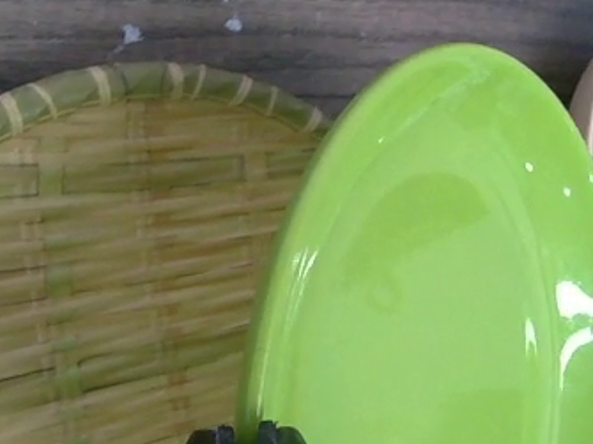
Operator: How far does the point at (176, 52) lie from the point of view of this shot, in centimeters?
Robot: 18.9 cm
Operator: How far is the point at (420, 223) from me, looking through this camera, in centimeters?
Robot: 15.2 cm
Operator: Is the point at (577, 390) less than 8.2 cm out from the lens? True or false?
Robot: False
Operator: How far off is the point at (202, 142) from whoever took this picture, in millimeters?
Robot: 169 mm
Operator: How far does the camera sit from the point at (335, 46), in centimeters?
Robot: 22.2 cm
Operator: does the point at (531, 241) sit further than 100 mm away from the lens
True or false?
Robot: True
